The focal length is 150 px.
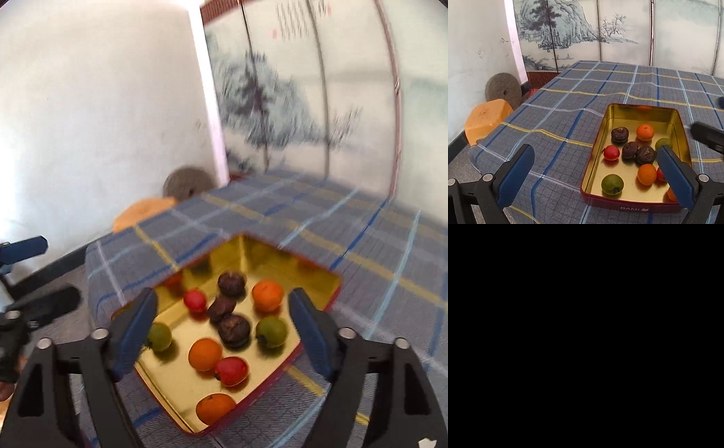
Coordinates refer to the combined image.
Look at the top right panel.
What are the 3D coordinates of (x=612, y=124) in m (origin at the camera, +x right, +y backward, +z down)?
(0.068, -0.379, 0.032)

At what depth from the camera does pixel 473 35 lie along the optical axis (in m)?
1.058

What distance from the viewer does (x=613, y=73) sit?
64.7cm

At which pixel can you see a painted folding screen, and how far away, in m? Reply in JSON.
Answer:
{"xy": [643, 9], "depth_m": 0.787}

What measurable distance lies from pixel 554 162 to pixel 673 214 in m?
0.253

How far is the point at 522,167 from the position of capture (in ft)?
0.288

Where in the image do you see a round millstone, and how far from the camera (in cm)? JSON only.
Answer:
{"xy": [502, 91], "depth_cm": 147.9}

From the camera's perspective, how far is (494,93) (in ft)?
4.563

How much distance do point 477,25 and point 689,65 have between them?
1.952 m

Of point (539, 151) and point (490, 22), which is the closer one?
point (539, 151)

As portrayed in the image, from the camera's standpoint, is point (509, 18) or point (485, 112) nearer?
point (485, 112)

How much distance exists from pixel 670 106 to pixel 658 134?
0.132 metres

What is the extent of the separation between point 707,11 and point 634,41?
0.608m

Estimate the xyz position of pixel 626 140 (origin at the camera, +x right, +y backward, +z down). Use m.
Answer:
(0.091, -0.331, 0.066)

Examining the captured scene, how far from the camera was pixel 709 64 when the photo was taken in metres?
0.765

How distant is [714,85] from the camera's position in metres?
0.484

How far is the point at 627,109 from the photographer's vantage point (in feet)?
1.199

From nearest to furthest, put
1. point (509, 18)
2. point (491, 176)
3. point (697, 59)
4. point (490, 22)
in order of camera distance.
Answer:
point (491, 176) < point (697, 59) < point (490, 22) < point (509, 18)

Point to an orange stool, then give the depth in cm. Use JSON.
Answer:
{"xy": [487, 120], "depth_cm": 72.4}

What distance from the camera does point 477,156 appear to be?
31.8 cm

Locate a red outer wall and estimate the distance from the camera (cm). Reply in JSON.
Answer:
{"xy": [619, 205], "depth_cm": 18.7}

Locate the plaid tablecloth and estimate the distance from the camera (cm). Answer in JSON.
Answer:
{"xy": [570, 112], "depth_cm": 42.4}
